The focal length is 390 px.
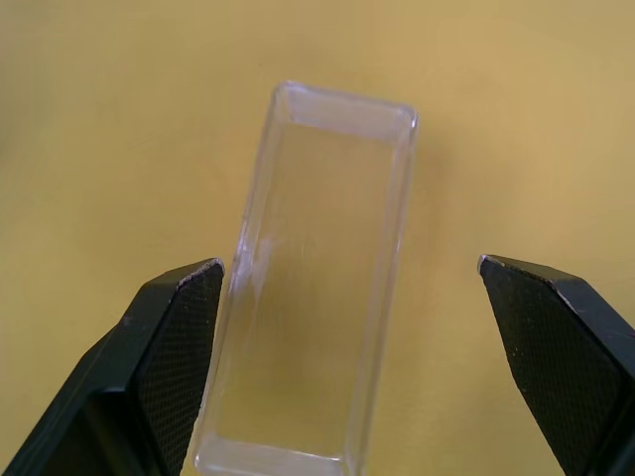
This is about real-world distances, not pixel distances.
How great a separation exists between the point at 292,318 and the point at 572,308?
0.069m

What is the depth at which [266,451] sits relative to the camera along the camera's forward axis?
0.324ft

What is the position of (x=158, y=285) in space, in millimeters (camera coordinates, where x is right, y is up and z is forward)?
(-31, -10, 75)

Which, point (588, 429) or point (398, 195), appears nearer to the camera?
point (588, 429)

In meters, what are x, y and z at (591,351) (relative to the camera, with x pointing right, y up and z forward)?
(0.043, -0.019, 0.062)

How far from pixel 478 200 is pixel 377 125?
38 mm

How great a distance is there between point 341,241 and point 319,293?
1.6cm

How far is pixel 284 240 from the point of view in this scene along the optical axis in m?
0.116

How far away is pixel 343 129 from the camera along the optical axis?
121 millimetres

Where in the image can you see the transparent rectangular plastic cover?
(317, 289)

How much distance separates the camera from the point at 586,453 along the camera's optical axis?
0.064m

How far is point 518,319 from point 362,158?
63 millimetres

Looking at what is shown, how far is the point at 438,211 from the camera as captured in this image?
11.8cm

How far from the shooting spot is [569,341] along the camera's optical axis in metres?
0.067

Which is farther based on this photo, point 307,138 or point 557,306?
point 307,138

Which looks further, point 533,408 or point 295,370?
point 295,370

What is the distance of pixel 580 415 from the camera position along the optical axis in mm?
65

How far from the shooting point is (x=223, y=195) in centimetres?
11.9
